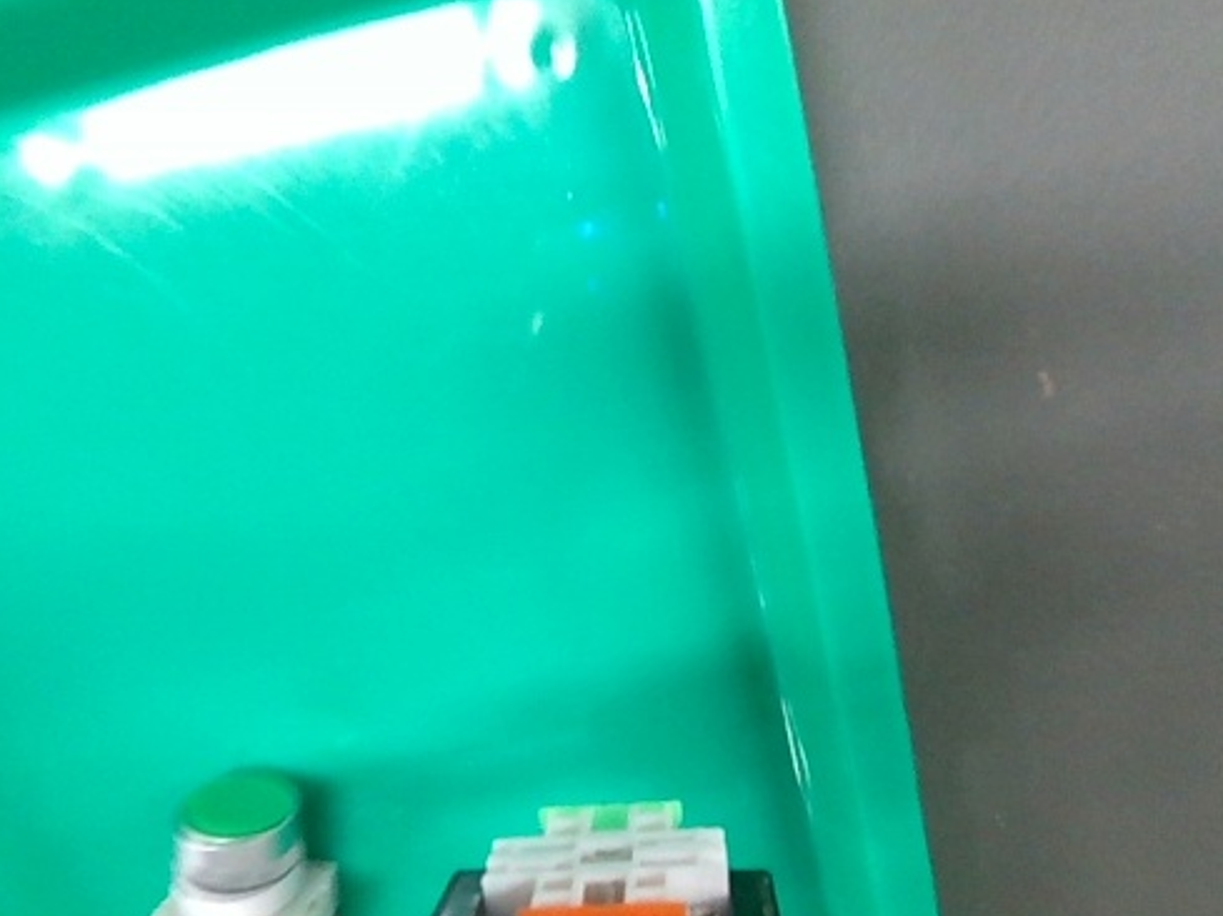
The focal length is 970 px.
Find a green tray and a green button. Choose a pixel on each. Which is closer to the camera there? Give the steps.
Green tray: pixel (393, 451), depth ≈ 20.9 cm
Green button: pixel (248, 802), depth ≈ 23.1 cm
Depths: 20.9 < 23.1
Closer to the camera: green tray
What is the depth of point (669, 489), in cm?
21.4
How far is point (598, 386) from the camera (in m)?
0.205
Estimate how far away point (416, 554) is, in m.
0.219
